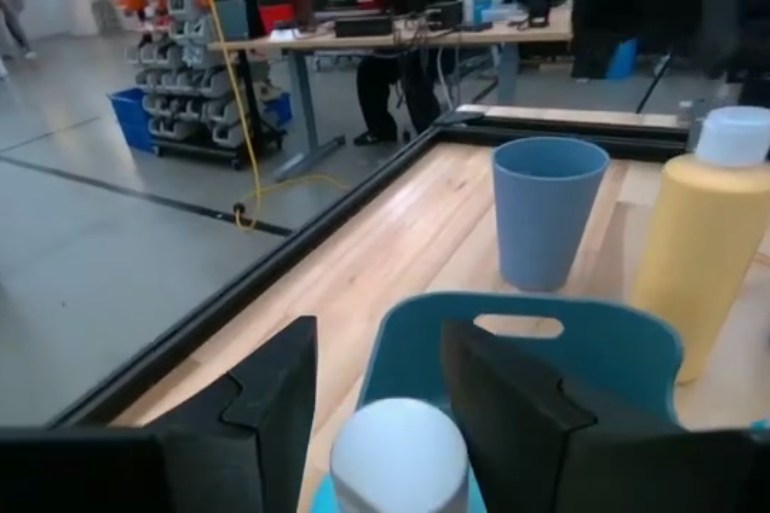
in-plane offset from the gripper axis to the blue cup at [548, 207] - Right by 13.6cm and down by 2.0cm
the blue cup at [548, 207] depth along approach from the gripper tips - 22.2cm
